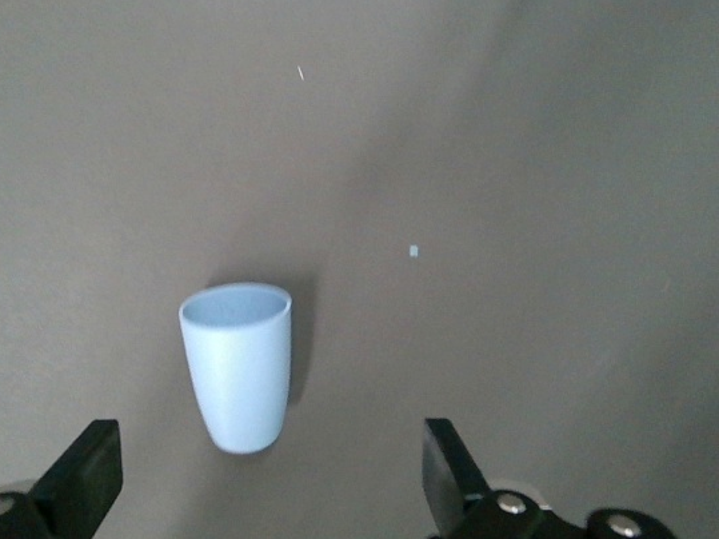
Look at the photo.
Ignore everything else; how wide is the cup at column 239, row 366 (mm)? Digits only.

72

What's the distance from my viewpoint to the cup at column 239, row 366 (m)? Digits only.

0.349

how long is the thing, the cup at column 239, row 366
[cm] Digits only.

13.0

